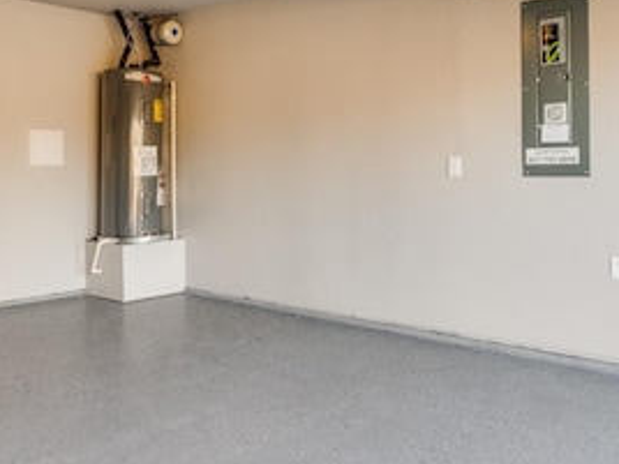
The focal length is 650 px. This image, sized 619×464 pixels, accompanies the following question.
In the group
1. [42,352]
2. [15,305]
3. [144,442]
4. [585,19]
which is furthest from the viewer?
[15,305]

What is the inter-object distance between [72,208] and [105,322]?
1413 mm

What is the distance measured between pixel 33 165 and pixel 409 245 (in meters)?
3.32

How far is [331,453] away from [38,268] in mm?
3855

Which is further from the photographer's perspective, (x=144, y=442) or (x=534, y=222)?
(x=534, y=222)

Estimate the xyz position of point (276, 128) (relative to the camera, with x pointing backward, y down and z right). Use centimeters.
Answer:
(-519, -86, -27)

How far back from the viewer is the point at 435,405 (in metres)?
3.23

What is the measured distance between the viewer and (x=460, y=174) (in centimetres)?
412

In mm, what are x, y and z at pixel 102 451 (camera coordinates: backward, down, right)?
(-2770, 878, -838)

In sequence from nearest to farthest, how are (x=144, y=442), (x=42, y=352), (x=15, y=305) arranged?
(x=144, y=442) → (x=42, y=352) → (x=15, y=305)

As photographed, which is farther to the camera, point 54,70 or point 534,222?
point 54,70

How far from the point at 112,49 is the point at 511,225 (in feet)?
13.3

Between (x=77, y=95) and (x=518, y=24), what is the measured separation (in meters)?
3.93

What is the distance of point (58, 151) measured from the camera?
5.72 meters

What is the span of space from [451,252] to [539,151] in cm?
88

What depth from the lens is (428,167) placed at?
14.1ft

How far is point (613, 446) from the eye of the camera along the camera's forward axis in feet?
8.95

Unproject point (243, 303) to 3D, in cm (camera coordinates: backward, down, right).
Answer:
(-552, 57, -54)

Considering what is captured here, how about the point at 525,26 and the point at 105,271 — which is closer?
the point at 525,26

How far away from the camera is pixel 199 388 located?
350 cm

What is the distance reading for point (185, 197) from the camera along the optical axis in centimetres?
598

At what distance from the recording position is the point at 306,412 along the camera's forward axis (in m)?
3.17

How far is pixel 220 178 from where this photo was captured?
18.6 ft
